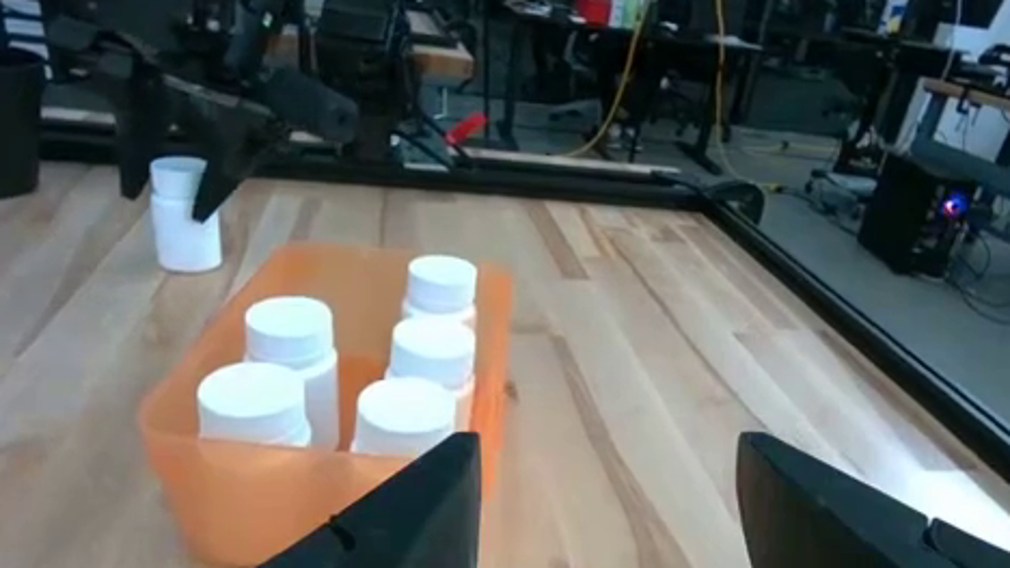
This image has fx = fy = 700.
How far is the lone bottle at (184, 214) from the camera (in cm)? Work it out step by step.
True size ≈ 7.4 cm
Endpoints: (176, 157), (192, 270)
Size in pixels = sqrt((192 - 176)^2 + (270 - 157)^2) = 114 px
Distance = focal length * true size / size in pixels = 700 * 7.4 / 114 = 45.4 cm
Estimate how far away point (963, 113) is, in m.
3.240
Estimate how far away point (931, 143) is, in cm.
306.6
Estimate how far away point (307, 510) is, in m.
0.243
